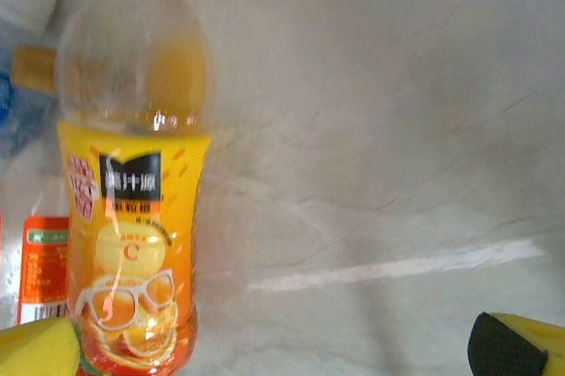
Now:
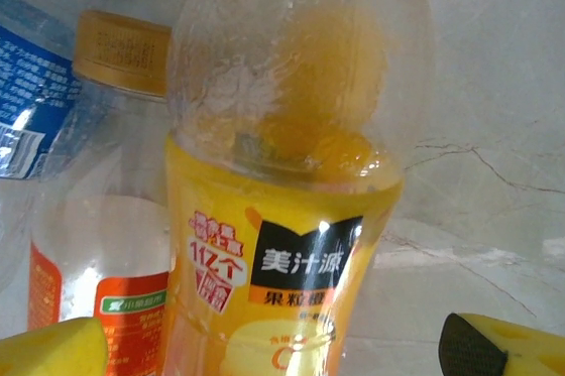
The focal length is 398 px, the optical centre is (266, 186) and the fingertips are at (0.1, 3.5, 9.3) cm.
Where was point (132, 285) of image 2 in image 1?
[49, 223]
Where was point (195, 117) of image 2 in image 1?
[70, 98]
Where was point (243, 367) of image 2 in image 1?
[106, 258]
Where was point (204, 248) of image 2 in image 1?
[76, 178]
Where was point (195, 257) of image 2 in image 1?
[73, 186]
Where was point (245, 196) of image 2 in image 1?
[90, 138]
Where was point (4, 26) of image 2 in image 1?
out of view
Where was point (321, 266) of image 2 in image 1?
[141, 183]
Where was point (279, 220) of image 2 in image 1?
[110, 152]
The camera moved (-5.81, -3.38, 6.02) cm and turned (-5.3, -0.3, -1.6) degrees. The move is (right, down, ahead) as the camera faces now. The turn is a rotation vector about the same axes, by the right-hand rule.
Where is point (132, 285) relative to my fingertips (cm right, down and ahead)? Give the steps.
Match in image 1: (49, 223)
Lens distortion: small
Without the rotation = (49, 223) rotated by (5.3, 0.3, 1.6) degrees = (52, 180)
Shift in y = 180 - 285 = -105 px
Pixels from centre = 180 - 186 = -6 px
Depth = (focal length × move down - pixels from centre × move ahead) / shift = (398 × (-3.38) - (-6) × 6.02) / (-105) = (-1345.24 - (-36.12)) / (-105) = -1309.12 / (-105) = 12.5 cm
Right of the camera = (x - centre x) × depth / focal length = (132 - 266) × 12.5 / 398 = -4.2 cm
Down from the camera = (y - centre y) × depth / focal length = (285 - 186) × 12.5 / 398 = 3.1 cm
Offset = (right, down, depth) - fingertips = (-4.2, 3.1, 12.5) - (0.1, 3.5, 9.3) = (-4.3, -0.4, 3.2) cm
Between the fingers? no
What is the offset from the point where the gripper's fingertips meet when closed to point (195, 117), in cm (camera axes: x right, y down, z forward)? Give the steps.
Match in image 1: (70, 98)
Lens distortion: small
Without the rotation = (70, 98) rotated by (5.3, 0.3, 1.6) degrees = (71, 53)
Shift in x = 71 - 195 = -124 px
Pixels from centre = 71 - 266 = -195 px
Depth = (focal length × move right - pixels from centre × move ahead) / shift = (398 × (-5.81) - (-195) × 6.02) / (-124) = (-2312.38 - (-1173.9)) / (-124) = -1138.48 / (-124) = 9.2 cm
Right of the camera = (x - centre x) × depth / focal length = (195 - 266) × 9.2 / 398 = -1.6 cm
Down from the camera = (y - centre y) × depth / focal length = (117 - 186) × 9.2 / 398 = -1.6 cm
Offset = (right, down, depth) - fingertips = (-1.6, -1.6, 9.2) - (0.1, 3.5, 9.3) = (-1.7, -5.1, -0.1) cm
Between the fingers? no
